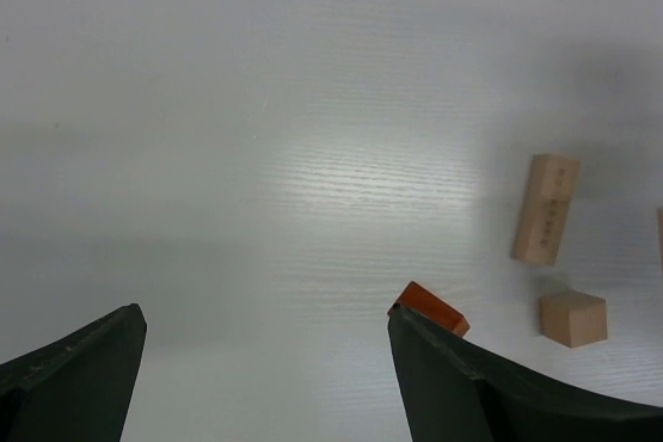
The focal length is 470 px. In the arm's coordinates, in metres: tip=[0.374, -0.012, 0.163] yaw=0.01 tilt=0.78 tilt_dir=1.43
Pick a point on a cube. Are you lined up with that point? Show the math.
Cube: pixel (574, 315)
Going straight down, the gripper lands at: (237, 260)
Gap right in the picture ≈ 0.226 m
Gap up in the picture ≈ -0.040 m
Picture right, in the arm's axes = (cos(yaw), sin(yaw)) = (cos(0.01), sin(0.01)) = (1.000, 0.010)
Picture up, in the arm's axes = (-sin(yaw), cos(yaw)) = (-0.010, 1.000)
Move = gap right * picture right + gap up * picture up = 0.226 * (1.000, 0.010) + (-0.040) * (-0.010, 1.000) = (0.226, -0.038) m
New position = tip + move = (0.374, -0.012) + (0.226, -0.038) = (0.600, -0.050) m
Length of the move = sqrt(0.226^2 + (-0.038)^2) = 0.229 m
Lined up (within 0.02 m)? 0.229 >= 0.02, so no
